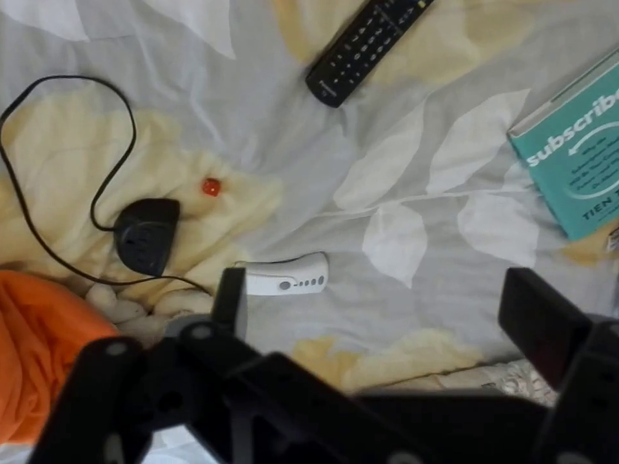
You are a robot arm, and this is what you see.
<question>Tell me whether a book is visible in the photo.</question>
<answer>Yes, a book is visible.</answer>
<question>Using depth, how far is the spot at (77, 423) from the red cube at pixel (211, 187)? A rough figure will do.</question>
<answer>approximately 48 cm</answer>
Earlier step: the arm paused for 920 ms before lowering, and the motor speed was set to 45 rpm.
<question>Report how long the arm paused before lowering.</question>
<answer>The arm paused for 920 ms before lowering.</answer>
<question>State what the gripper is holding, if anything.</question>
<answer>Nothing; the gripper is empty.</answer>
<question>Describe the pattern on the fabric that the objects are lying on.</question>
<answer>The grey fabric has a pattern of large white leaves and yellow floral shapes.</answer>
